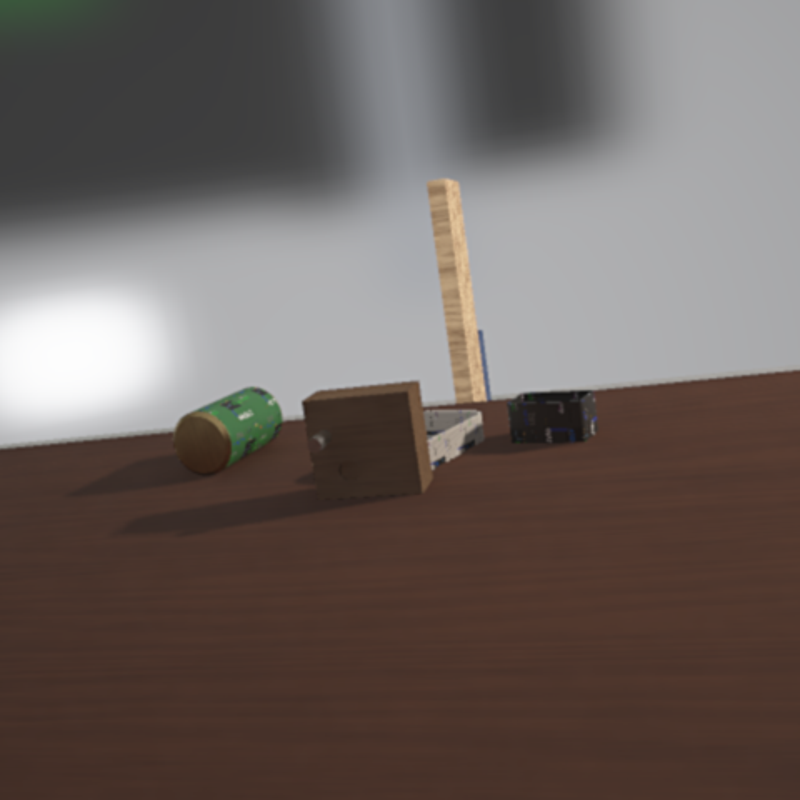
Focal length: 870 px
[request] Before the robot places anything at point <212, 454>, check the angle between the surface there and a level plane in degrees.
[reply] 90°
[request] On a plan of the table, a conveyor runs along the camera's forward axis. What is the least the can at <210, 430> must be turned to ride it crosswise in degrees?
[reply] 71°
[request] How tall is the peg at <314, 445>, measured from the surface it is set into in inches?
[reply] 1.1 in
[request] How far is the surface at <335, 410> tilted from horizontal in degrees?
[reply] 90°
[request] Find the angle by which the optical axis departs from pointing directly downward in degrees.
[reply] 79°
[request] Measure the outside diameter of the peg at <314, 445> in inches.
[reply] 0.5 in
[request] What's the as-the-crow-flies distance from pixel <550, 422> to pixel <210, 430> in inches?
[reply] 12.8 in
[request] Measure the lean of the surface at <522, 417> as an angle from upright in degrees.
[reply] 0°
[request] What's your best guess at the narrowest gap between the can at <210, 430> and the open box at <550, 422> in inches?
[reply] 10.2 in
